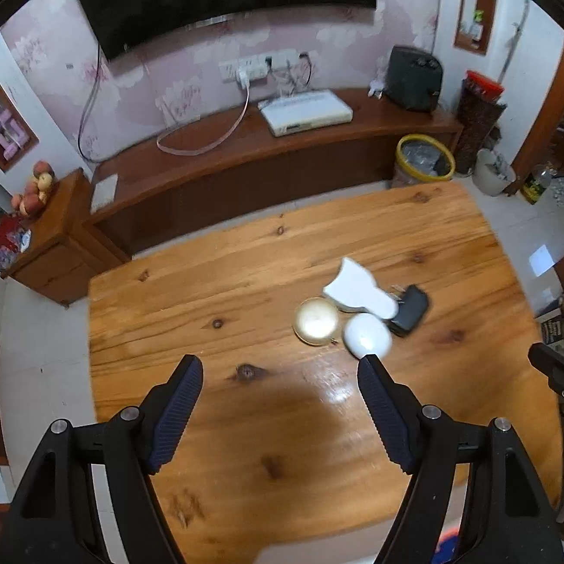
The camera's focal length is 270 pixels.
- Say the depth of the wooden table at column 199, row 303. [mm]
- 324 mm.
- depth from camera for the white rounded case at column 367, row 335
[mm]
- 267 mm.
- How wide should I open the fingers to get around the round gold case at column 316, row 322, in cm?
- 5.0 cm.
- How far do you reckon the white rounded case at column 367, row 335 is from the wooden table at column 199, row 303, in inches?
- 8.0 in.
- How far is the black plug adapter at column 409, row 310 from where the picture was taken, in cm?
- 27.0 cm.
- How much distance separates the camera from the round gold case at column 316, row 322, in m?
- 0.284 m.
